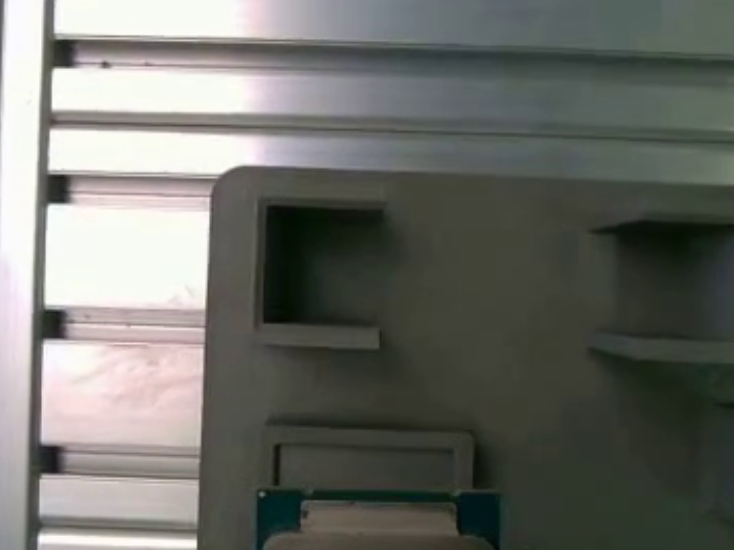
Looking at the spot at [488, 306] and the spot at [312, 526], the one further back is the spot at [488, 306].
From where the picture was taken, the spot at [119, 262] is about 23.9 centimeters away.
The camera's distance to the spot at [303, 256] comes out to 23.4 centimeters.
The depth of the spot at [633, 461] is 23.7 centimeters.
The estimated depth of the spot at [477, 212] from the camera is 23.6 centimeters.
From the look of it, the spot at [224, 50] is 24.1 centimeters from the camera.
The 3D distance between the spot at [477, 212] and the spot at [119, 262] comes to 10.5 centimeters.
Between the spot at [488, 306] and the spot at [312, 526], the distance is 10.4 centimeters.
